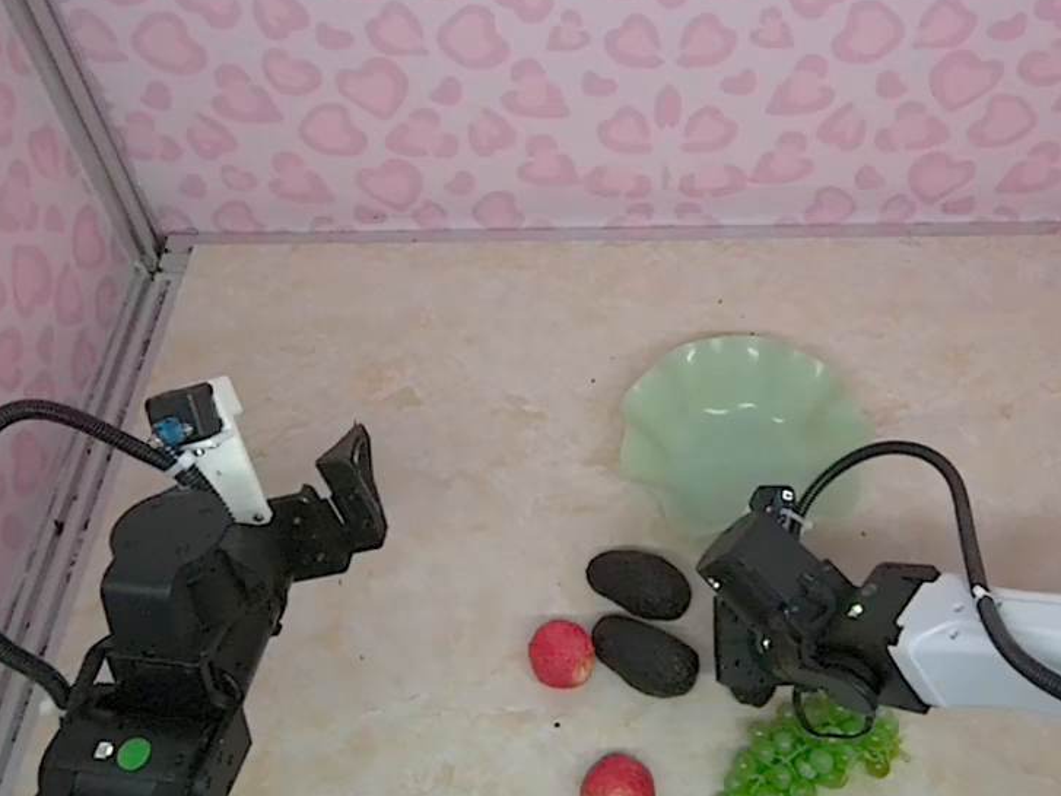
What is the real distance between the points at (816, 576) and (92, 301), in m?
0.861
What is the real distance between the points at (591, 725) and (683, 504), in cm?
21.2
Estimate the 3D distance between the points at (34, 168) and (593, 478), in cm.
62.2
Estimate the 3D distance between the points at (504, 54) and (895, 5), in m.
0.386
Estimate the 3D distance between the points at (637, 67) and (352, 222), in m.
0.389
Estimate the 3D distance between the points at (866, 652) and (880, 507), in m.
0.393
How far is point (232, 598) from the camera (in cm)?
56.7
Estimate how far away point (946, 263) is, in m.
1.209
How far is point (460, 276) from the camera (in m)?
1.202
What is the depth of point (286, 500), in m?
0.647
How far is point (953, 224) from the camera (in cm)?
126.2
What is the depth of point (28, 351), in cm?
105.6
